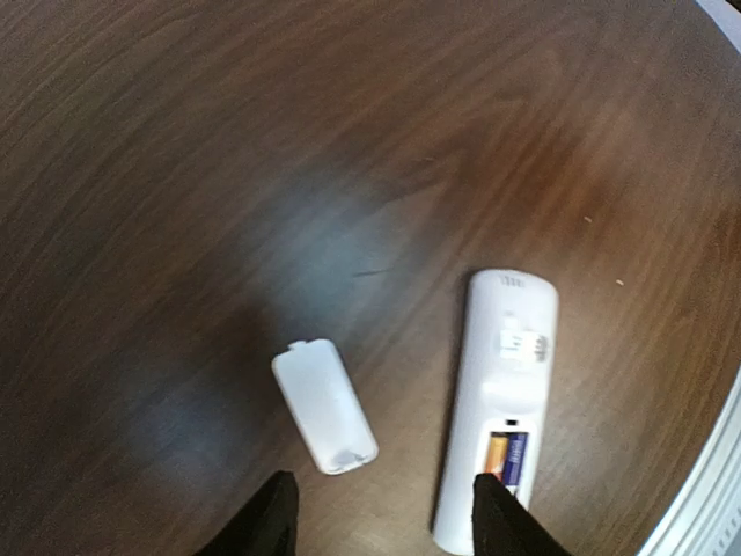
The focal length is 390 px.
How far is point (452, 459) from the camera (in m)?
0.17
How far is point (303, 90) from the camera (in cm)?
18.6
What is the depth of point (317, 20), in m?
0.19
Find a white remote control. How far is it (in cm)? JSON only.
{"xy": [513, 306], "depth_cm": 16.8}
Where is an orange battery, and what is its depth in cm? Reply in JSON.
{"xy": [498, 443], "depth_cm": 16.1}
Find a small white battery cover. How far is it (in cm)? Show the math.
Position in the image: (309, 373)
Edge pixels: (294, 418), (355, 392)
Span in pixels = √((355 - 294)² + (418 - 392)²) = 66 px
Actual span ≈ 3.0 cm
Depth = focal length × actual span / span in pixels = 390 × 3.0 / 66 = 17.7 cm
